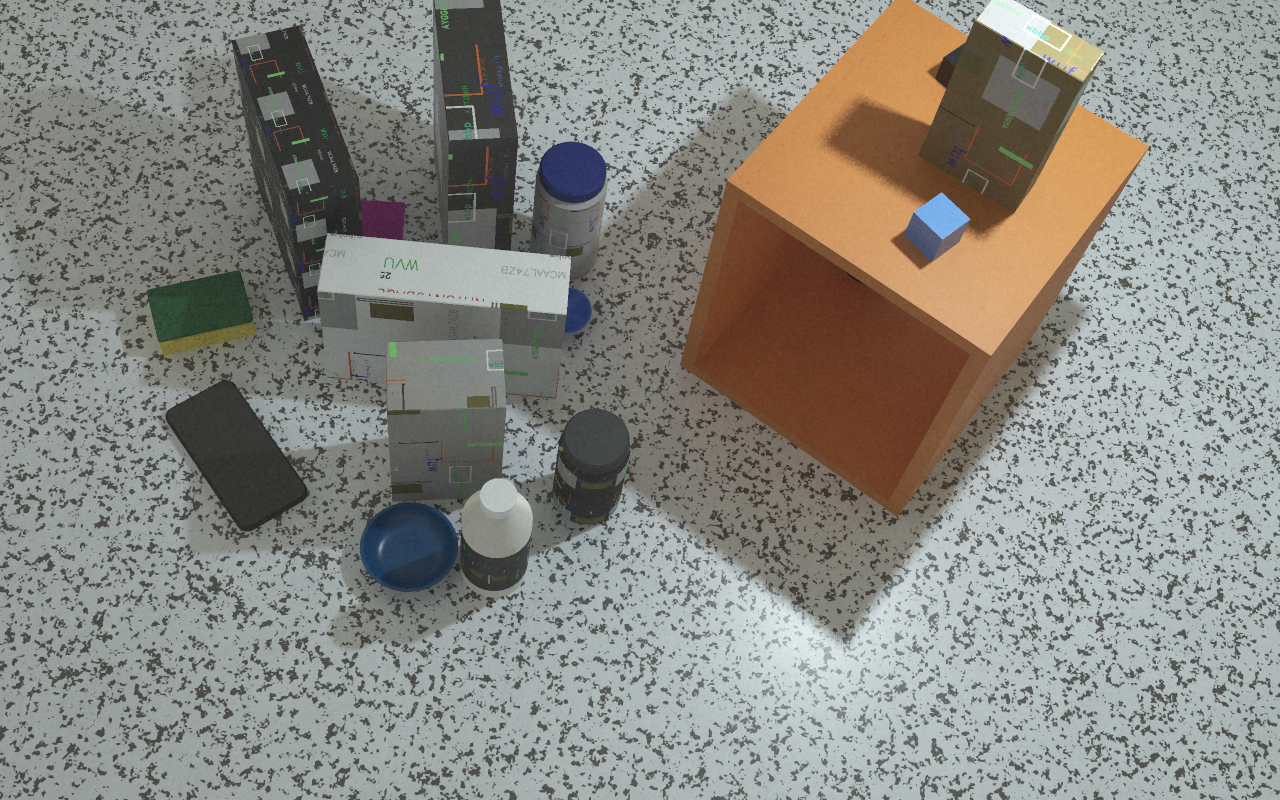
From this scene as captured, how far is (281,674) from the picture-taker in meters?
1.384

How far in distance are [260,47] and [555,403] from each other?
1.350ft

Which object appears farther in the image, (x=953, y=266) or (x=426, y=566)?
(x=426, y=566)

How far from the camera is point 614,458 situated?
138.3 cm

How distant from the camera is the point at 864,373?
1.569 meters

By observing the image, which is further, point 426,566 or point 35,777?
point 426,566

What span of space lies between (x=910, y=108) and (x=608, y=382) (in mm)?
386

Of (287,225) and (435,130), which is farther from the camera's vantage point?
(435,130)

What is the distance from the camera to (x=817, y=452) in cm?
152.4

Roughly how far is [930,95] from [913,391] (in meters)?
0.311

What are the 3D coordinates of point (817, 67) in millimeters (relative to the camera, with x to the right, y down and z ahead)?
(189, -355, 1762)

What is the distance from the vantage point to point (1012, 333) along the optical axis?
1318 mm

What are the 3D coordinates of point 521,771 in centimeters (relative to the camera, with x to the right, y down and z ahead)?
(-9.8, 30.7, 136.6)

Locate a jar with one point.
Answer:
(591, 466)

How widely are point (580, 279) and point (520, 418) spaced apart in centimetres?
16.4

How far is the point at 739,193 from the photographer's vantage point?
4.304 ft

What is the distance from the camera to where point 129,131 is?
1.629m

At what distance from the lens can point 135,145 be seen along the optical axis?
1.622 meters
